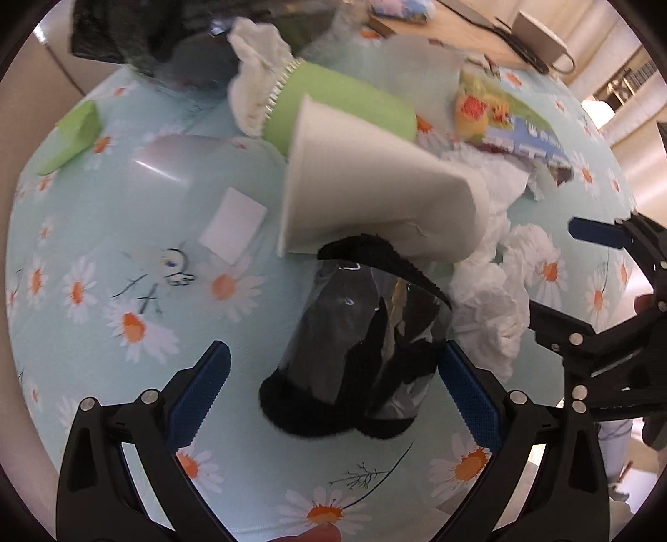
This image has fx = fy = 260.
### I want to know how far the spot at pixel [390, 408] is from the camera. Report lengths in meters. No need to be exact.
around 0.08 m

### So how far is the spot at pixel [301, 441] from the spot at pixel [492, 245] (meters)? No need to be exact.
around 0.15 m

### What's the depth of the spot at pixel [399, 275] in this frame (meters)? No need to be exact.
around 0.09 m

### If I'm looking through this camera, how far away is the spot at pixel [494, 291] (meters)? No need to be exact.
around 0.11 m

### Checking: how far is the spot at pixel [135, 216] from the spot at pixel [494, 291] (meters)? No need to be exact.
around 0.23 m

### The spot at pixel [399, 275] is how far from the spot at pixel [159, 309] (meters)? No need to be exact.
around 0.14 m

### What's the depth of the spot at pixel [135, 216] in this frame (meters)? No need to be exact.
around 0.14 m

